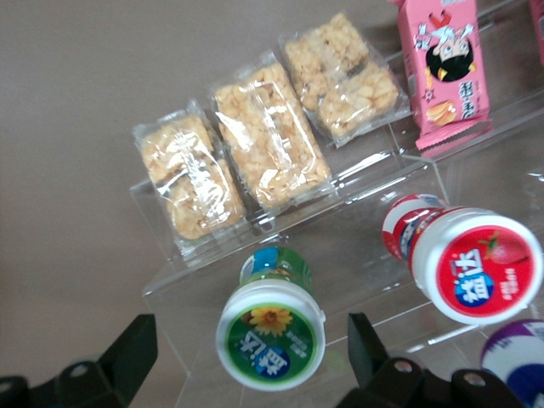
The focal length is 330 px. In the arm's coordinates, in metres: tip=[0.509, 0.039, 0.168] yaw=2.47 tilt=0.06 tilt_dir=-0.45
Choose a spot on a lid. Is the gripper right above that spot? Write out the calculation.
Lid: pixel (251, 350)
Going straight down, the gripper lands at: (256, 313)
Offset right in the picture ≈ -0.002 m
Offset up in the picture ≈ -0.020 m
Picture right, in the arm's axes = (cos(yaw), sin(yaw)) = (cos(2.47), sin(2.47)) = (-0.783, 0.622)
Picture up, in the arm's axes = (-sin(yaw), cos(yaw)) = (-0.622, -0.783)
Move = offset right * picture right + offset up * picture up = -0.002 * (-0.783, 0.622) + (-0.020) * (-0.622, -0.783) = (0.014, 0.014) m
Goal = tip + move = (0.509, 0.039) + (0.014, 0.014) = (0.523, 0.053) m
Length of the move = sqrt(0.014^2 + 0.014^2) = 0.01980 m
Lined up (within 0.02 m)? 0.01980 < 0.02, so yes
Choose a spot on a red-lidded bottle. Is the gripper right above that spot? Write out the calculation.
Red-lidded bottle: pixel (476, 272)
Going straight down, the gripper lands at: (256, 313)
Offset right in the picture ≈ 0.104 m
Offset up in the picture ≈ 0.019 m
Picture right, in the arm's axes = (cos(yaw), sin(yaw)) = (cos(2.47), sin(2.47)) = (-0.783, 0.622)
Picture up, in the arm's axes = (-sin(yaw), cos(yaw)) = (-0.622, -0.783)
Move = offset right * picture right + offset up * picture up = 0.104 * (-0.783, 0.622) + 0.019 * (-0.622, -0.783) = (-0.093, 0.050) m
Goal = tip + move = (0.509, 0.039) + (-0.093, 0.050) = (0.416, 0.089) m
Length of the move = sqrt((-0.093)^2 + 0.050^2) = 0.106 m
Lined up (within 0.02 m)? 0.106 >= 0.02, so no
